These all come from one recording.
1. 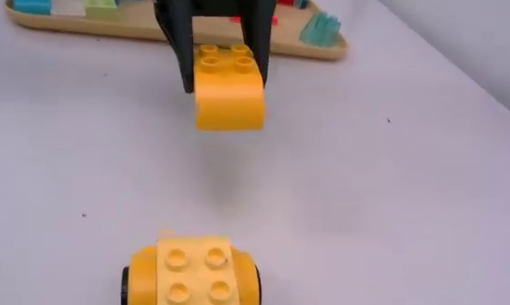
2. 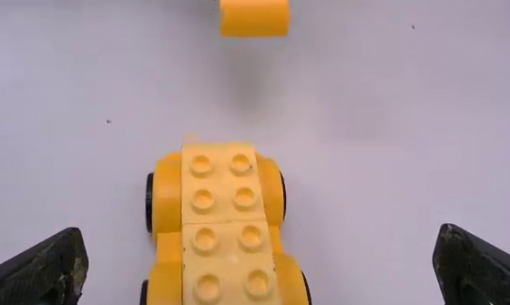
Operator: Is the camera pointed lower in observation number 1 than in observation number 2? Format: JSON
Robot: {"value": "no"}
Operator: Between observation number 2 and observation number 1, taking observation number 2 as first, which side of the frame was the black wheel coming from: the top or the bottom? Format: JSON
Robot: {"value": "the top"}
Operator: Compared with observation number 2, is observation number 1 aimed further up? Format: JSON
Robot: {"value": "yes"}
